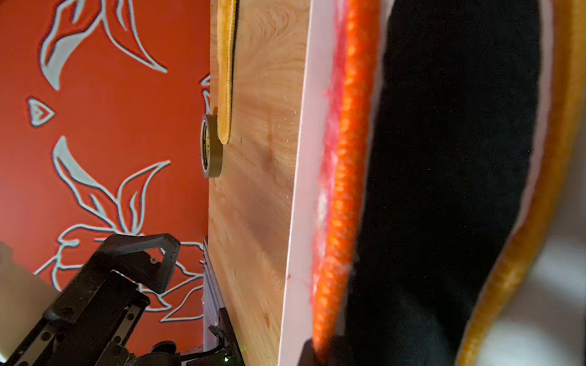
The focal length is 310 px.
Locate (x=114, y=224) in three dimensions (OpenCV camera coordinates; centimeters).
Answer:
(-34.1, 7.5, 63.3)

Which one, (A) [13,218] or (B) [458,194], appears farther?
(A) [13,218]

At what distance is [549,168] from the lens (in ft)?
0.231

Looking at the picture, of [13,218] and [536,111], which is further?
[13,218]

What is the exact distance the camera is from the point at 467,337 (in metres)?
0.093

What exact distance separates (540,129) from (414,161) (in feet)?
0.132

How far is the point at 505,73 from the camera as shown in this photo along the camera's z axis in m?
0.075

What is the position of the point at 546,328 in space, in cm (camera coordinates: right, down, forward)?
(7.3, 3.9, 8.1)

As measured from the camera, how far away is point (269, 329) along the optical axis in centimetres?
31.9

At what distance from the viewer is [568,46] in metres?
0.066

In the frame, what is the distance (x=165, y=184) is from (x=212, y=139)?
22.1 cm

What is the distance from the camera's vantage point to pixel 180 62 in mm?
600

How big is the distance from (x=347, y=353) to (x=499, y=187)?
0.060m

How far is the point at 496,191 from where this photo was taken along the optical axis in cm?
7.8

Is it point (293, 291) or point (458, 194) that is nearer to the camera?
point (458, 194)

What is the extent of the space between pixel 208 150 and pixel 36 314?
0.971ft

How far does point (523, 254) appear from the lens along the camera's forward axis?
0.078 meters

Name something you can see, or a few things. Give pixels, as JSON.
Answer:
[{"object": "red insole", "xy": [352, 104]}, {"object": "box", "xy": [305, 150]}]
